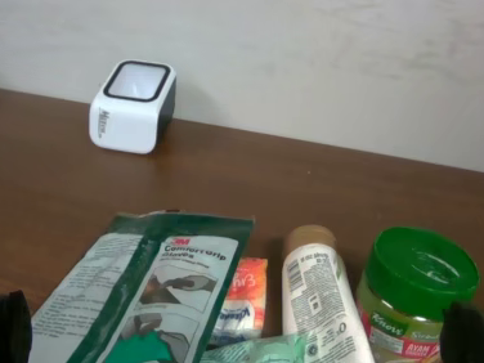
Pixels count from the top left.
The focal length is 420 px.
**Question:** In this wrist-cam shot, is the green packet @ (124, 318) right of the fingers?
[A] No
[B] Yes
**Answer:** [A] No

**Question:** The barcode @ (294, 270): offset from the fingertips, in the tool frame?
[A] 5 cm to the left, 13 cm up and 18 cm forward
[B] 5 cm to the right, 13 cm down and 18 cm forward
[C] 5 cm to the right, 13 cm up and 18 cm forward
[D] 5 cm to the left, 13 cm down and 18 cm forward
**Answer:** [B] 5 cm to the right, 13 cm down and 18 cm forward

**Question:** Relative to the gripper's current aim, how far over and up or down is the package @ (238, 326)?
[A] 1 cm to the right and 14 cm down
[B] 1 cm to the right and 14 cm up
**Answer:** [A] 1 cm to the right and 14 cm down

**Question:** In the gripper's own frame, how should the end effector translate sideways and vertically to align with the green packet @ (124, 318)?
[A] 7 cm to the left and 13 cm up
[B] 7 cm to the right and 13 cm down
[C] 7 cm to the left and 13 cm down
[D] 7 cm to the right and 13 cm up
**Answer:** [C] 7 cm to the left and 13 cm down

